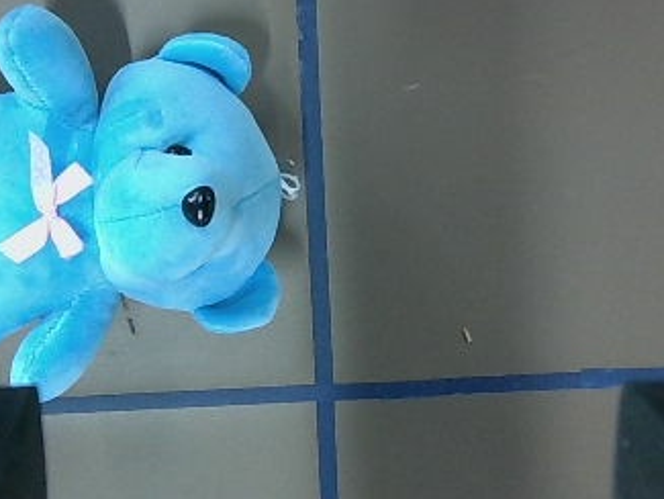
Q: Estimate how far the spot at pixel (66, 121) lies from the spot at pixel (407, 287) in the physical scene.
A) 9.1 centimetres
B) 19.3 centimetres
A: B
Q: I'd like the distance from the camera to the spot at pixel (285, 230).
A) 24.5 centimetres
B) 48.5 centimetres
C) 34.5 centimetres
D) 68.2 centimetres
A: B
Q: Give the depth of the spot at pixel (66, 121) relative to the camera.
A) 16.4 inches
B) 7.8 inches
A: A
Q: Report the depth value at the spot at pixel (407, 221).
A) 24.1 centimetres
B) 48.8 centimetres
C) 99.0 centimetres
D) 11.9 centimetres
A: B
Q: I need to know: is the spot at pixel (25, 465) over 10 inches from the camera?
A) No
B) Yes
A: A
